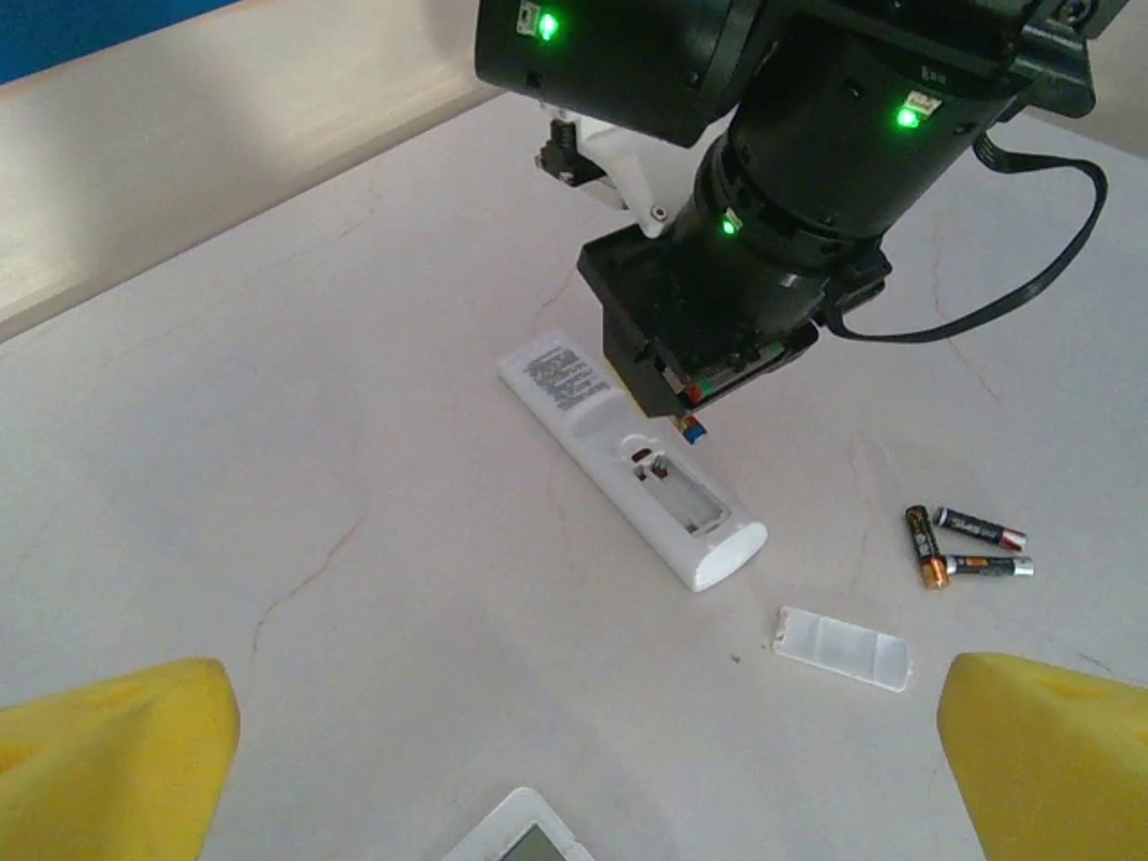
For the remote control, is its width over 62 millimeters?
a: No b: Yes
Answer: a
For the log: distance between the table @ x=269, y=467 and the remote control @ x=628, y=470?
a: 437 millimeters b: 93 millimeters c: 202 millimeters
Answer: c
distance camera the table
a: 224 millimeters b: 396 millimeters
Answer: b
